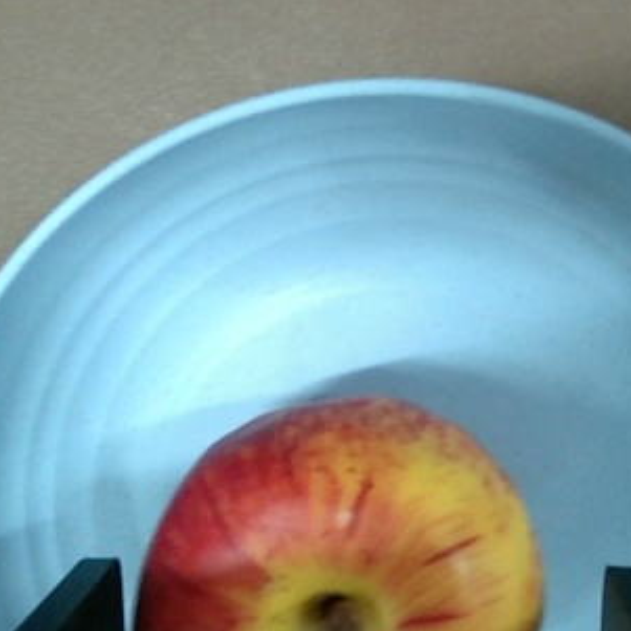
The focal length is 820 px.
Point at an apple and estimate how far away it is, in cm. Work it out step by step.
Position in the image: (340, 592)
Edge pixels: (139, 598), (541, 598)
Span in the image = 541 - 139 = 402 px
Real span ~ 6.9 cm
Distance = focal length * real span / span in the image = 820 * 6.9 / 402 = 14.1 cm
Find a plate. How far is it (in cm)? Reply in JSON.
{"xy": [481, 254], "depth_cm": 17.6}
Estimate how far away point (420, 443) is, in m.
0.140
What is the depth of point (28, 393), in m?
0.173
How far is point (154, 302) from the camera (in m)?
0.176
